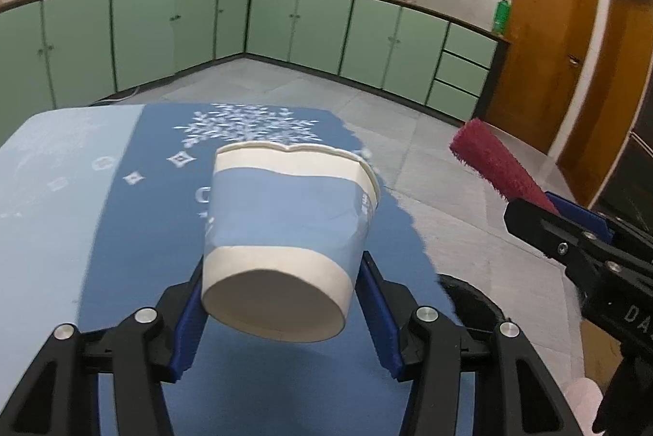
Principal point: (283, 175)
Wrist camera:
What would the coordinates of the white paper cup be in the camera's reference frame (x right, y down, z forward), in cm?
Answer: [0.1, 1.1, 10.1]
